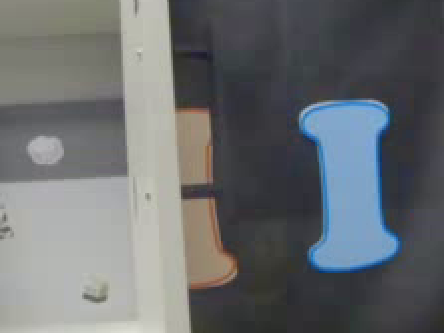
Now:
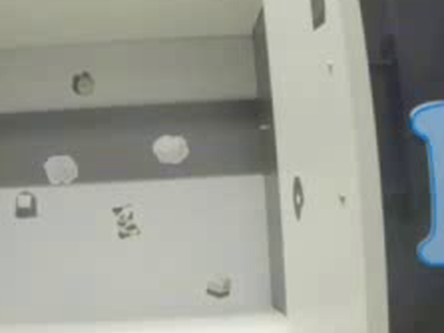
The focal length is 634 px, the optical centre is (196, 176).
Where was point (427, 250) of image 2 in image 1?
[318, 255]
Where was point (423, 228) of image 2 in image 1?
[314, 232]
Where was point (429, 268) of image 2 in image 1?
[320, 273]
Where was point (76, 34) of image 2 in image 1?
out of view
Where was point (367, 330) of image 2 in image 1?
out of view
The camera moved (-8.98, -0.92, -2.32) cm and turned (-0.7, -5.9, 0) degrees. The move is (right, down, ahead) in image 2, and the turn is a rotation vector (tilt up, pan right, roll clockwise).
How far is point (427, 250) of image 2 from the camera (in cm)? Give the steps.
Match in image 1: (318, 255)
Lens distortion: too large to triangulate
Depth ~ 103.6 cm
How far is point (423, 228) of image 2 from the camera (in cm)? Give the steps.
Match in image 1: (314, 232)
Lens distortion: too large to triangulate
Depth ~ 103.6 cm
